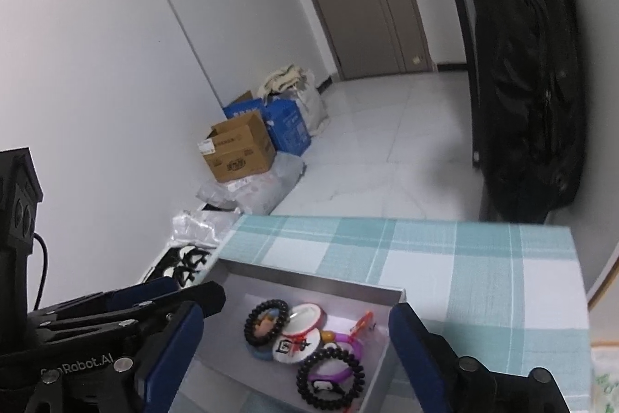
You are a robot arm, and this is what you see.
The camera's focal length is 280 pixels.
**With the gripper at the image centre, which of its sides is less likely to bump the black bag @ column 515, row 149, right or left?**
left

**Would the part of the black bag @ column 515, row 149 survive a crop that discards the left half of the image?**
yes

